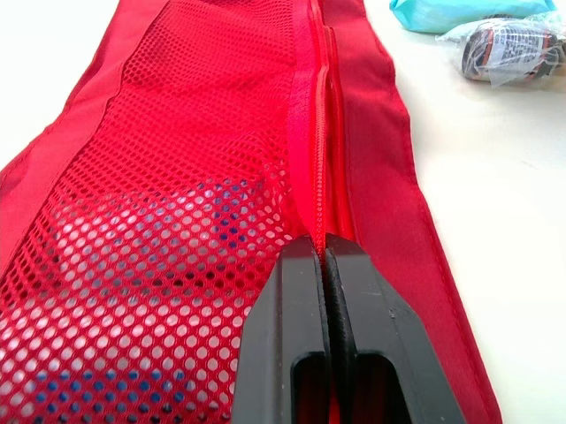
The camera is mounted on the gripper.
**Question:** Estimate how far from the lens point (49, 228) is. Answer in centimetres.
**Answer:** Roughly 12.4 cm.

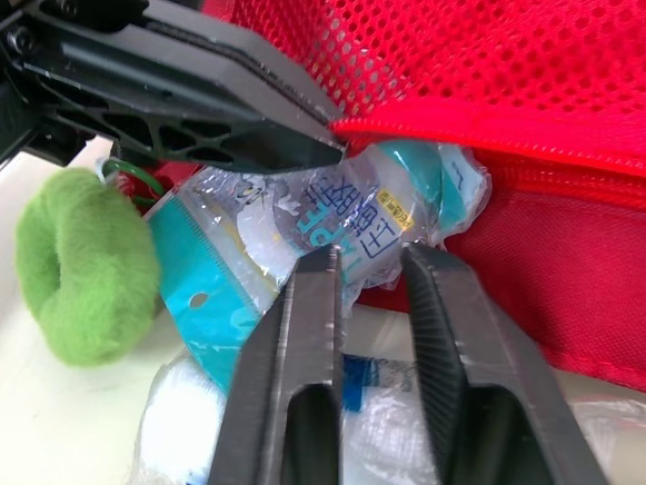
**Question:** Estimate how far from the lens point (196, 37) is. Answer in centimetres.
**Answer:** Roughly 9.8 cm.

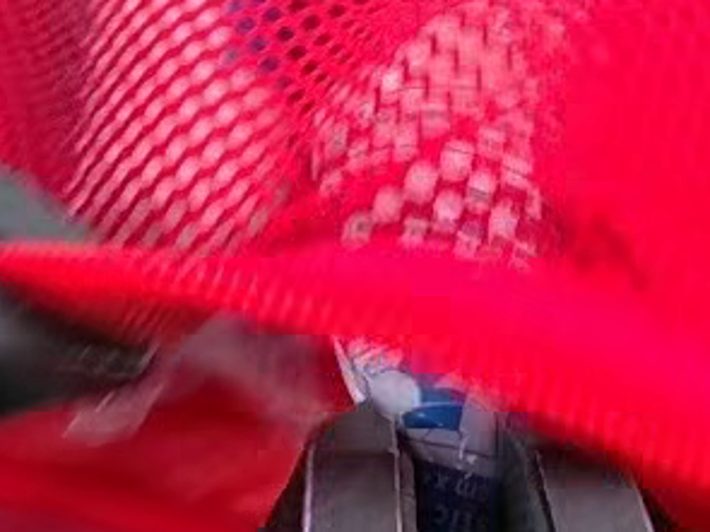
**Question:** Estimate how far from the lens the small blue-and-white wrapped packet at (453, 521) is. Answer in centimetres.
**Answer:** Roughly 8.0 cm.

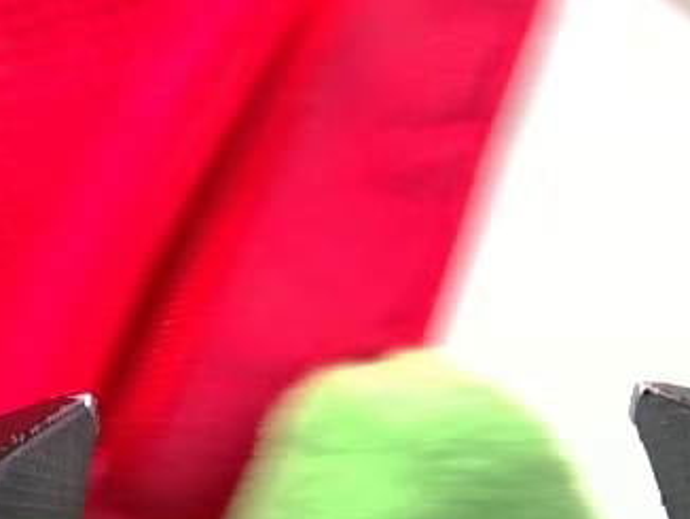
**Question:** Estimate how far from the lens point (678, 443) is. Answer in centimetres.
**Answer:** Roughly 9.7 cm.

